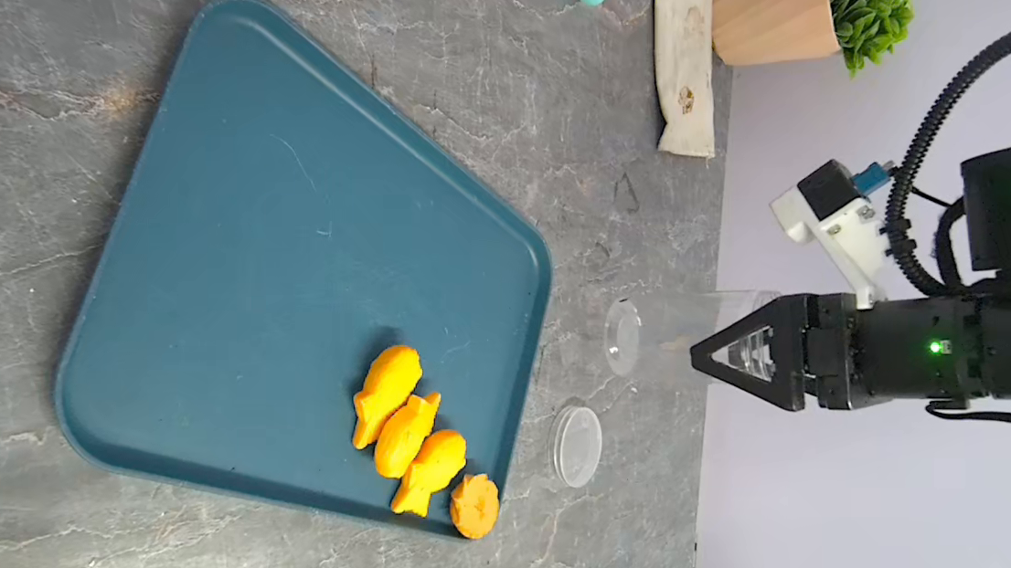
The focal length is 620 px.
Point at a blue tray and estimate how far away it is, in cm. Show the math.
Location: (305, 240)
Edge pixels: (267, 499), (360, 80)
Apparent size = √((360 − 267)² + (499 − 80)²) = 429 px
Real size ≈ 22.1 cm
Depth = focal length × real size / apparent size = 620 × 22.1 / 429 = 31.9 cm
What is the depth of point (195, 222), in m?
0.29
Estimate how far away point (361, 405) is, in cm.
35.3
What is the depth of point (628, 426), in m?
0.59
